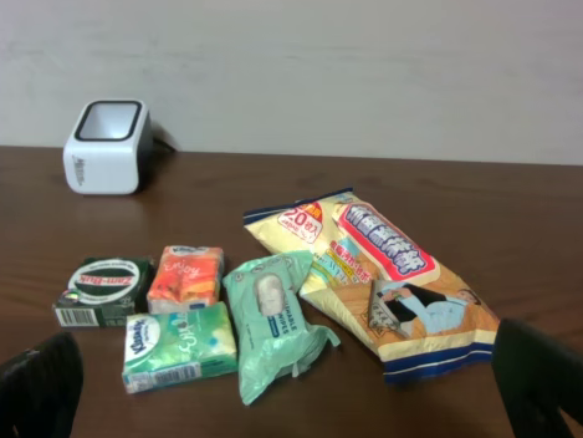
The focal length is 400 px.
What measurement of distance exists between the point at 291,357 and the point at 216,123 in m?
0.416

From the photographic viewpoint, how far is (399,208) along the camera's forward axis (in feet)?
1.602

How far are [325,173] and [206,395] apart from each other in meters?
0.362

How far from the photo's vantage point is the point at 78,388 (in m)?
0.090

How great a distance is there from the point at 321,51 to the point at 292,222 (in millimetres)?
292

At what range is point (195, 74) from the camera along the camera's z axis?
55.4 centimetres

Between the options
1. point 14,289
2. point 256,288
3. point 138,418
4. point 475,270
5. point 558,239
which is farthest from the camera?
point 558,239

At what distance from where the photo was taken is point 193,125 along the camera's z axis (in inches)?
23.39

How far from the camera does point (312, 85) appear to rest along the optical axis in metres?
0.559

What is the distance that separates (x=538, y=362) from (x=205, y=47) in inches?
21.63

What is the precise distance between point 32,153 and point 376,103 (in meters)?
0.517

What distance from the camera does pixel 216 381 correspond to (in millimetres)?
278

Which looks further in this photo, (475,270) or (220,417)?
(475,270)

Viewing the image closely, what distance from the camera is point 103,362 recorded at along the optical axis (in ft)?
0.939

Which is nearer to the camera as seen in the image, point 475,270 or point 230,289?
point 230,289

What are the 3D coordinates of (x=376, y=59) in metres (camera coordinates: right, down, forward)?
(0.113, -0.213, 0.539)

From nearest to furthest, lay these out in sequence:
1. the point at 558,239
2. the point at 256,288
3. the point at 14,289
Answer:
the point at 256,288 < the point at 14,289 < the point at 558,239

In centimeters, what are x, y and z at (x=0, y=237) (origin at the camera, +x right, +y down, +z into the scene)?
(-30.8, 1.9, 41.4)

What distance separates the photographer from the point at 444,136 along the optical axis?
0.592 m

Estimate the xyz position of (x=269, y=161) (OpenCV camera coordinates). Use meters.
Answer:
(-0.033, -0.085, 0.592)

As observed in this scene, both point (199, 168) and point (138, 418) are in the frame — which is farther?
point (199, 168)

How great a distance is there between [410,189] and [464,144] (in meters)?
0.139

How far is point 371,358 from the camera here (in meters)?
0.299
